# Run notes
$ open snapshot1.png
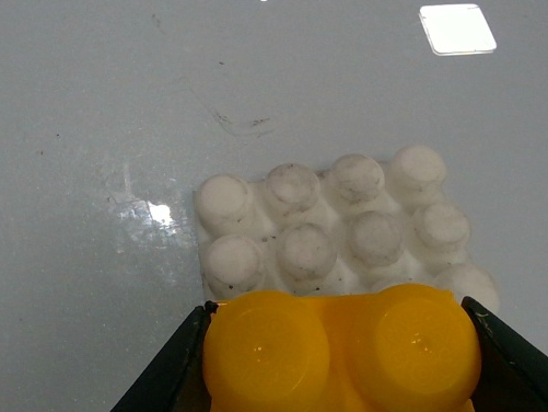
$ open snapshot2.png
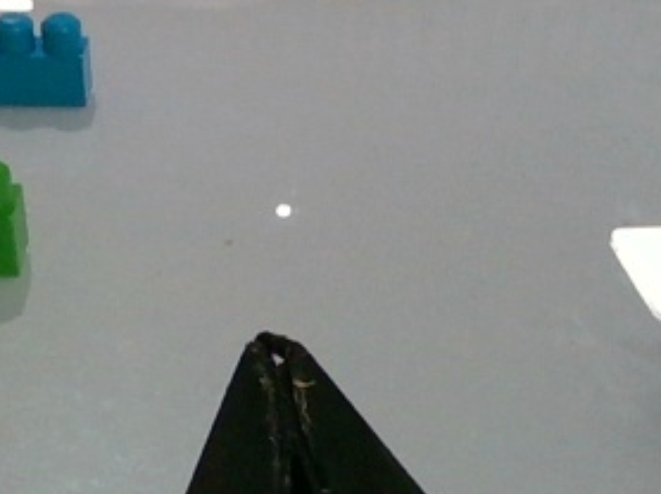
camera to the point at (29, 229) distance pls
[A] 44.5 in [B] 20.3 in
[B] 20.3 in
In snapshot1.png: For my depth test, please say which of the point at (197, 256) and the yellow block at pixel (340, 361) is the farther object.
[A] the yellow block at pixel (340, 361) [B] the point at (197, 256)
[B] the point at (197, 256)
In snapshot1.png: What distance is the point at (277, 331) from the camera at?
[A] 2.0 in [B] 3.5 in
[B] 3.5 in
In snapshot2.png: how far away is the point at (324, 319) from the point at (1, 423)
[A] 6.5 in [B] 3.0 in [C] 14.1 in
[A] 6.5 in
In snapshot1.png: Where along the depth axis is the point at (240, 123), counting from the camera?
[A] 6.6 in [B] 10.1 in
[B] 10.1 in
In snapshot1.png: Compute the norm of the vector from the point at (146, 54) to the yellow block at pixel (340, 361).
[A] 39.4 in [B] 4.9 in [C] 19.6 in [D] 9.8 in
[D] 9.8 in
